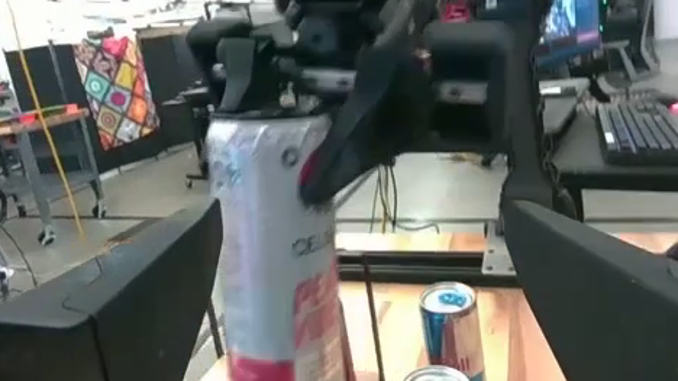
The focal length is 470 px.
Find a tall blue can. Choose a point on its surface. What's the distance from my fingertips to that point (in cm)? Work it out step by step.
Where the fingertips would meet: pixel (366, 219), depth ≈ 11.0 cm
Tall blue can: pixel (449, 299), depth ≈ 43.2 cm
Ahead = object depth - fingertip depth = 43.2 - 11.0 = 32.2 cm
Right of the fingertips ≈ 10.7 cm
Down from the fingertips ≈ 13.0 cm
Total distance = √(ahead² + right² + down²) = √(32.2² + 10.7² + 13.0²) = 36.3 cm
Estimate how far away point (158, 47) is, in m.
5.694
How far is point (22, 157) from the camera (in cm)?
365.2
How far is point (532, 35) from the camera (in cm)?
54.4
